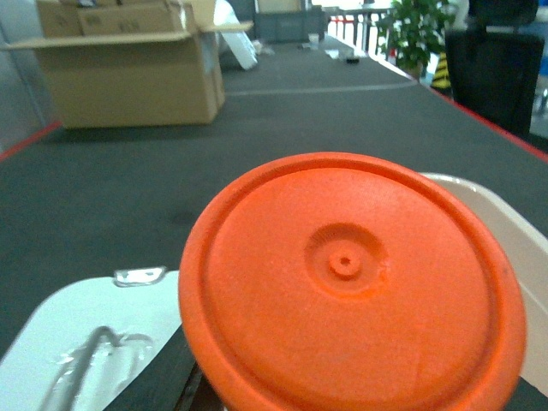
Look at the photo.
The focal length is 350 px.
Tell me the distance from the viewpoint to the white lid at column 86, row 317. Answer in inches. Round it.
Roughly 17 inches from the viewpoint.
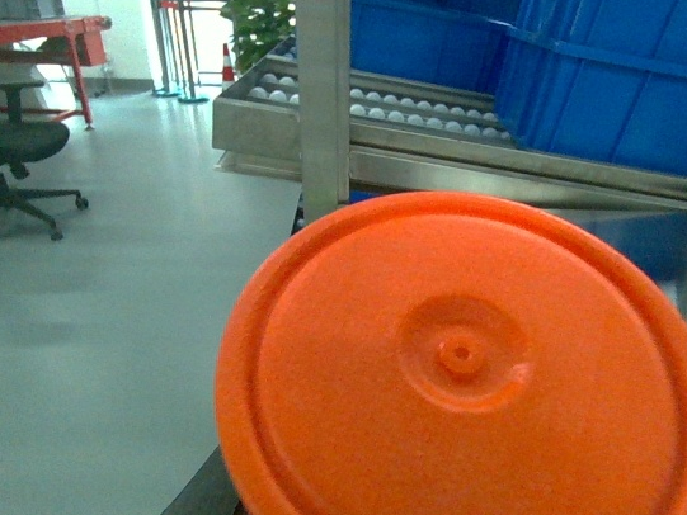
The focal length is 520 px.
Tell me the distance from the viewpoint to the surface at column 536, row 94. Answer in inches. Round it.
Roughly 32 inches from the viewpoint.
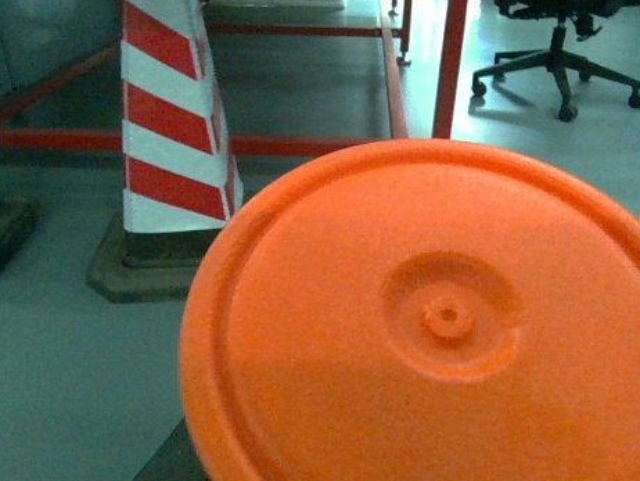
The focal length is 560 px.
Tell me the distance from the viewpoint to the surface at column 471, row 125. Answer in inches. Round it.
Roughly 74 inches from the viewpoint.
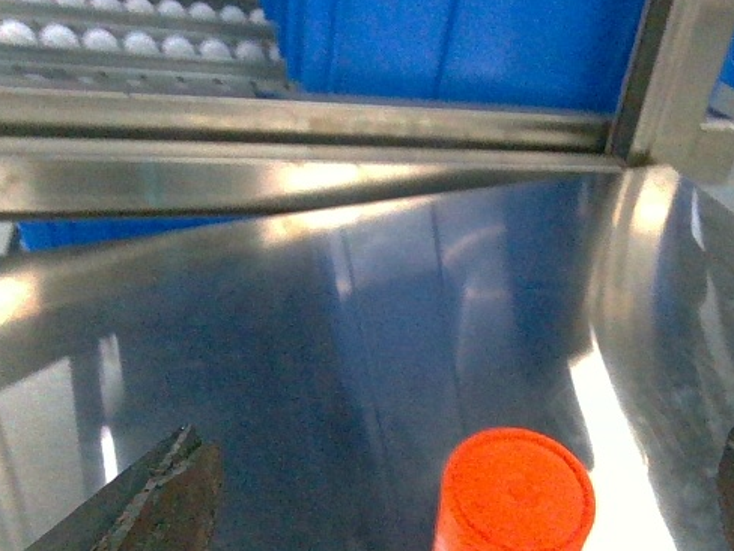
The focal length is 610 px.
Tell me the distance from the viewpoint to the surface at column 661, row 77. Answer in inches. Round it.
Roughly 20 inches from the viewpoint.
